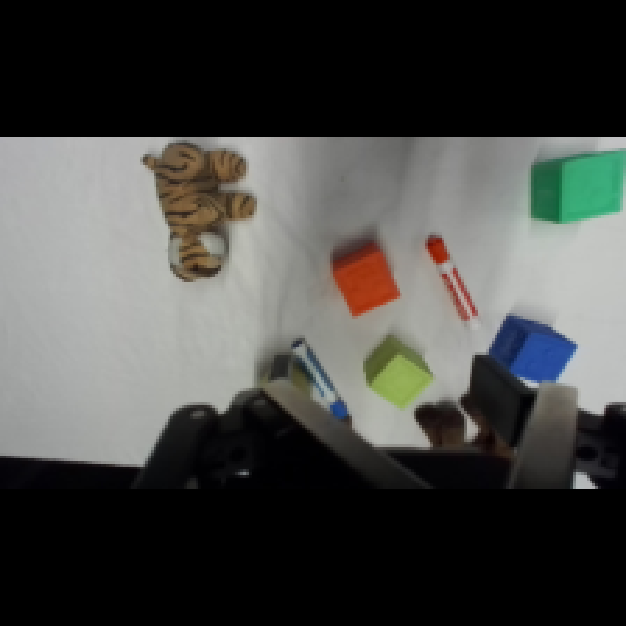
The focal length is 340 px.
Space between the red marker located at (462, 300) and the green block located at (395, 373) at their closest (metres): 0.066
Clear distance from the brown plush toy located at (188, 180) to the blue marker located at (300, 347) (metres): 0.129
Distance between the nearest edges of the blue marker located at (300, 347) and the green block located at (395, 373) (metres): 0.052
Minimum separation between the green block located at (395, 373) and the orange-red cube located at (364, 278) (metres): 0.058
